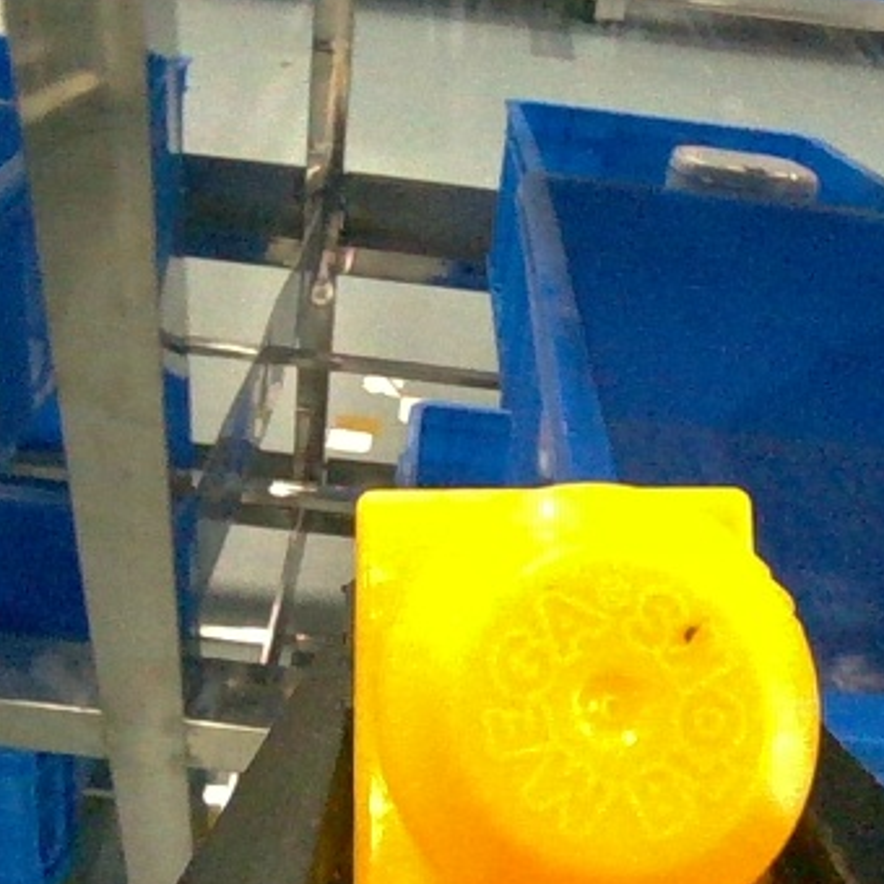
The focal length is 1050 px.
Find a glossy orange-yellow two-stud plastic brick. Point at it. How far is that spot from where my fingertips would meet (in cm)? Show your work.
Where the fingertips would meet: at (522, 677), depth ~ 10.0 cm
Glossy orange-yellow two-stud plastic brick: at (591, 685), depth ~ 6.6 cm
Ahead = object depth - fingertip depth = 6.6 - 10.0 = -3.4 cm
Right of the fingertips ~ 0.1 cm
Down from the fingertips ~ -0.7 cm
Straight-line distance = sqrt(ahead**2 + right**2 + down**2) = sqrt((-3.4)**2 + 0.1**2 + (-0.7)**2) = 3.5 cm
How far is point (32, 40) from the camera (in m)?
0.287
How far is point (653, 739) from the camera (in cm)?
6.5
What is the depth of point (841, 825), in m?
0.067
